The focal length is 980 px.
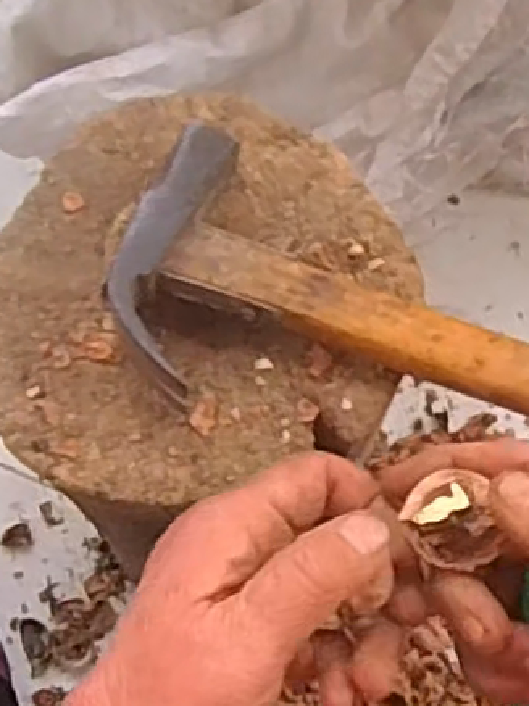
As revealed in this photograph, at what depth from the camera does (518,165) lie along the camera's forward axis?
813 mm

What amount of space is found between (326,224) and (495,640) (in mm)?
156

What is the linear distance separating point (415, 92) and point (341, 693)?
0.425 m

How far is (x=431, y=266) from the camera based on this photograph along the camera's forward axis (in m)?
0.830

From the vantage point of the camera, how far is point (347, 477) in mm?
307

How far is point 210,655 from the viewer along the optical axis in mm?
248

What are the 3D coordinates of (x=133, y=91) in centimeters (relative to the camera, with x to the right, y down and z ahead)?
(-8.7, -17.1, 65.1)

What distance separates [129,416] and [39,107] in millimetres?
376

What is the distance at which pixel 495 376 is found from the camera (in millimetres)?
320

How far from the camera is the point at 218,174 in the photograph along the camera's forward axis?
1.130 feet

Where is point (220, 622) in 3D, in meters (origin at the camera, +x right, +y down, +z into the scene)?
(-0.012, 0.071, 0.252)

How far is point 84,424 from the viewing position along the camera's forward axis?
1.102 feet

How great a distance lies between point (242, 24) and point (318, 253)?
345 millimetres

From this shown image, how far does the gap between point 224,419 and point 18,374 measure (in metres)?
0.074

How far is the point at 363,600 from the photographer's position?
0.289 meters

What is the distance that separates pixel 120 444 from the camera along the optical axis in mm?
333

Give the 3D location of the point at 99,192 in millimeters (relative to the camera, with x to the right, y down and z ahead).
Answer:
(-61, -58, 361)
